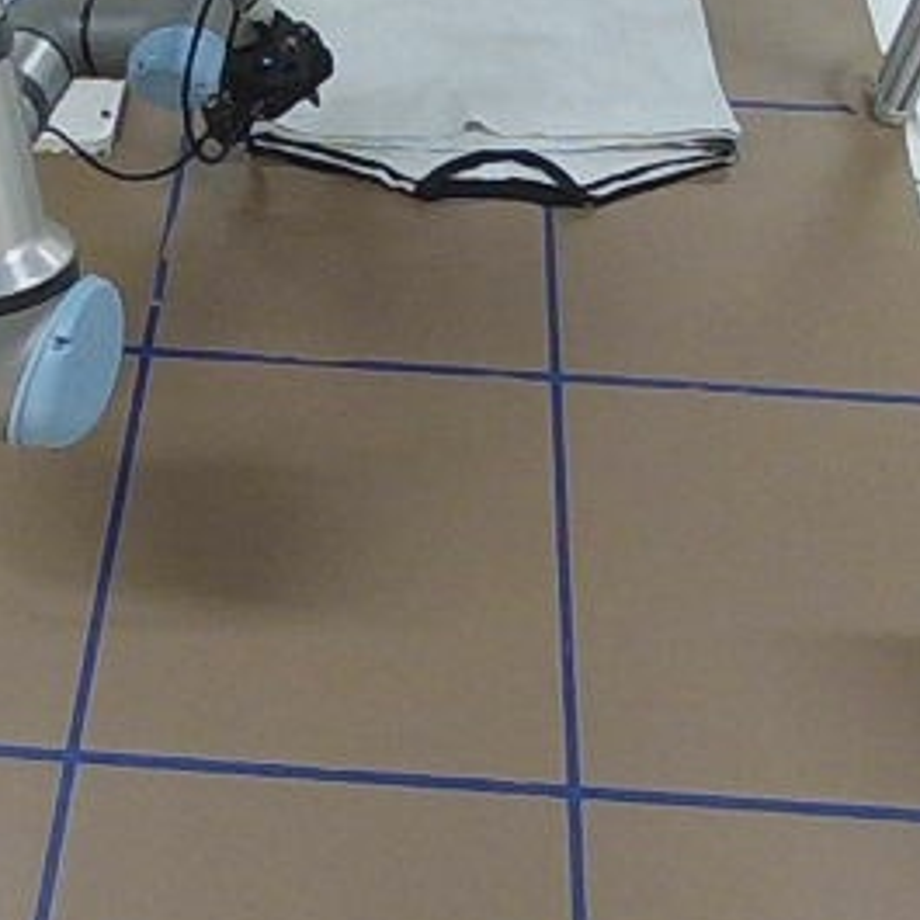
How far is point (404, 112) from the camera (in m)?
1.440
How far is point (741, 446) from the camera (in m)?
1.194
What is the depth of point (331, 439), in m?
1.196
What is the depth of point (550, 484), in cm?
117.2
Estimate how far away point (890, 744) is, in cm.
102.9
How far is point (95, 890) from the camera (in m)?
0.964
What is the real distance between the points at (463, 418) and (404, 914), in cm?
45.3
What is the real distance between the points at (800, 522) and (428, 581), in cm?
34.2
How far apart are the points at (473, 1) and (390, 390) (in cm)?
58.7
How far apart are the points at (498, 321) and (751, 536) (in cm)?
31.8
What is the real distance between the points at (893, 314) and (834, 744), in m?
0.471
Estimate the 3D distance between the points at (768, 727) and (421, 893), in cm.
31.6
